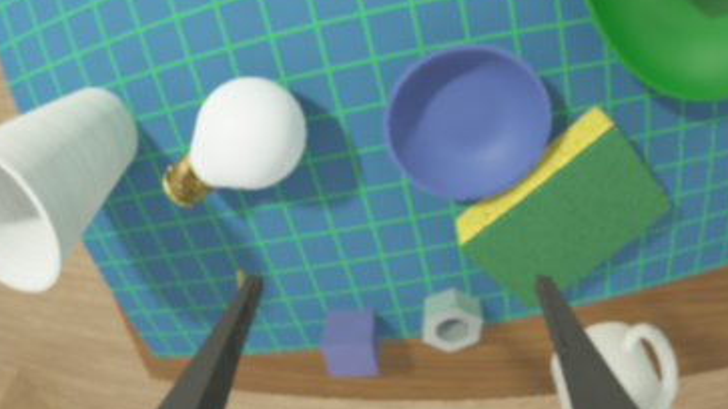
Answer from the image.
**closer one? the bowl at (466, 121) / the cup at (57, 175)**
the cup

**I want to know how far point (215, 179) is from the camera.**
0.244 m

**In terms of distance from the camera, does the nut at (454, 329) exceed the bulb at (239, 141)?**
yep

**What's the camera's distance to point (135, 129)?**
0.282 m

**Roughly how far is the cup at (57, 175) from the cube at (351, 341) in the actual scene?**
0.208 m

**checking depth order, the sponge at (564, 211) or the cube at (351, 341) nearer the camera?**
the sponge

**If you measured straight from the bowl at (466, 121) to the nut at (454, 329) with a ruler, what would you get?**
0.158 m

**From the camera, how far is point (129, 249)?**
0.337 m

